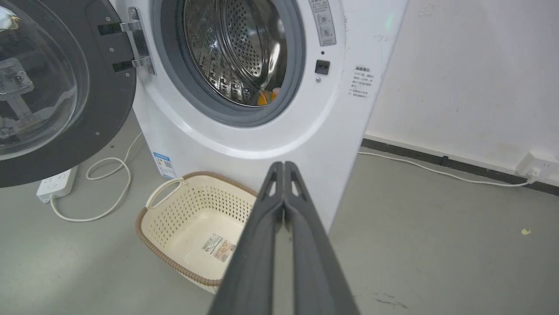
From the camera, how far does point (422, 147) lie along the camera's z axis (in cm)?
88.0

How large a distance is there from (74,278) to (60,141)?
359 millimetres

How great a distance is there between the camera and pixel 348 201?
29.38 inches

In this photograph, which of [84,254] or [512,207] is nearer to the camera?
[84,254]

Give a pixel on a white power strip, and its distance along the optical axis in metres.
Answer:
(56,186), 0.712 metres

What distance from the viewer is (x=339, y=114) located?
37.6cm

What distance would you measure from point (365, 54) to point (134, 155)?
956 mm

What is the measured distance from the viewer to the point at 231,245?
1.967 feet

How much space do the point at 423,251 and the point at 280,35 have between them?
80.3 centimetres

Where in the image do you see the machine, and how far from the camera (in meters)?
[244,131], 0.511 meters

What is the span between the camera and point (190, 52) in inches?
21.10

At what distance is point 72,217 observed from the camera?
65.5cm

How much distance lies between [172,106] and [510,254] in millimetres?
1067

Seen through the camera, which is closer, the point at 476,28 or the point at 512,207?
the point at 476,28

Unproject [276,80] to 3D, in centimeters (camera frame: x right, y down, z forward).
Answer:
(-0.6, -28.9, 81.9)

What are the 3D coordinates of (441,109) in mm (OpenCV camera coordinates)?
(609, -171, 776)

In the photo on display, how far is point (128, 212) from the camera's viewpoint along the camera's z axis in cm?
67.8

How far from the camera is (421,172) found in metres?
0.867

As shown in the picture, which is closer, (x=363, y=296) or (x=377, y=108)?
(x=363, y=296)
